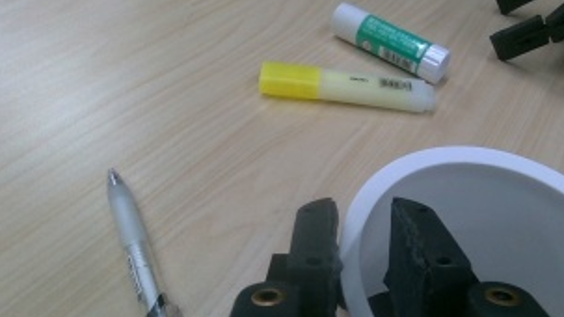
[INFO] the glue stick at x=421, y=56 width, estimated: 0.024 metres
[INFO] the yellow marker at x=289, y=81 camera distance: 0.270 metres
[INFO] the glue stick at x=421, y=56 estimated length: 0.099 metres
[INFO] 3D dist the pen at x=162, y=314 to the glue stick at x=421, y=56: 0.245 metres
